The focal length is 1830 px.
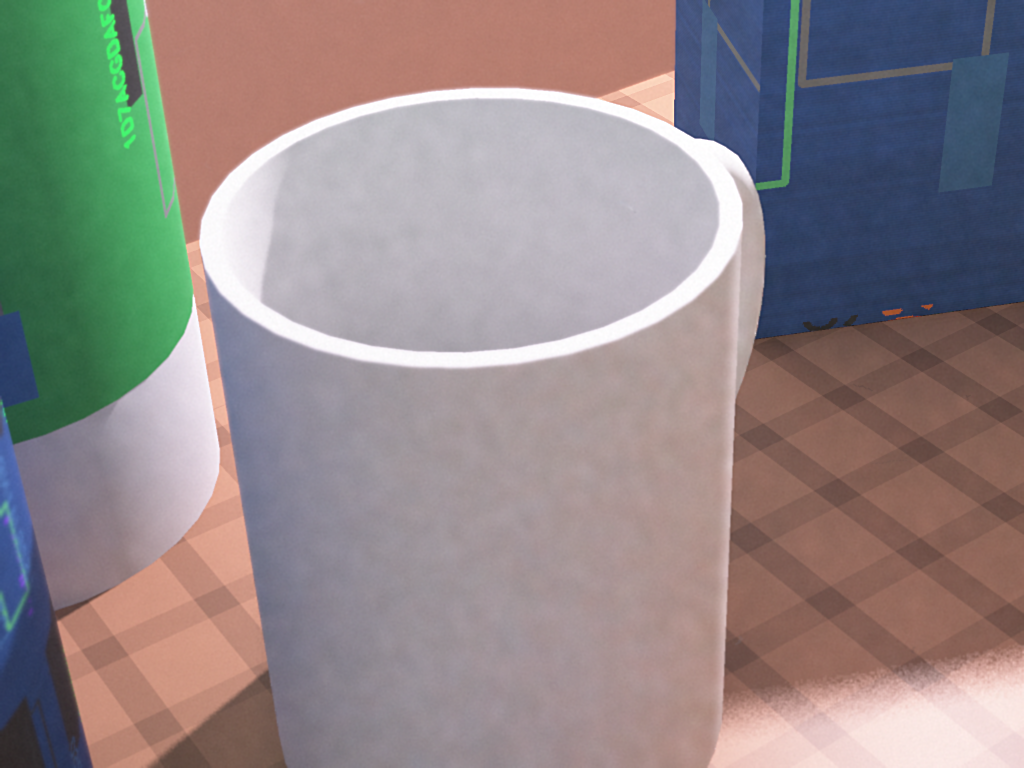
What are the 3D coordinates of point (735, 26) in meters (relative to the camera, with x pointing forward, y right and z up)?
(0.386, 0.047, 0.076)

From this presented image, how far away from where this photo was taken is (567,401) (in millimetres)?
240

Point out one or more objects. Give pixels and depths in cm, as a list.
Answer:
- mug [489,477]: 24.5 cm

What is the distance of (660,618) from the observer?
0.27 meters

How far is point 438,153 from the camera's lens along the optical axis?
30.1cm

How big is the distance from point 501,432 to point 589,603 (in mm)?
35

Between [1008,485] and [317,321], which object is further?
[1008,485]

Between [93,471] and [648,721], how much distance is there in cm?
11.8

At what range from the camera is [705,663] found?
29.2cm

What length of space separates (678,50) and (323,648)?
0.21 metres

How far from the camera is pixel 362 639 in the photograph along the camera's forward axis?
0.879ft

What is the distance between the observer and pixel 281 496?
26.2 cm

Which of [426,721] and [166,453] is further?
[166,453]

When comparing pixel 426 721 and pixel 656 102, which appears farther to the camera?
pixel 656 102

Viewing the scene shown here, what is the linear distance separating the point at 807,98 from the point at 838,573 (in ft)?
0.33

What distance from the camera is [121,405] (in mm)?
336

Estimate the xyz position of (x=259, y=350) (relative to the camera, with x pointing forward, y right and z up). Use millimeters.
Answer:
(248, -34, 5)

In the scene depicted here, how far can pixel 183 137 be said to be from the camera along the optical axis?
7.838 ft
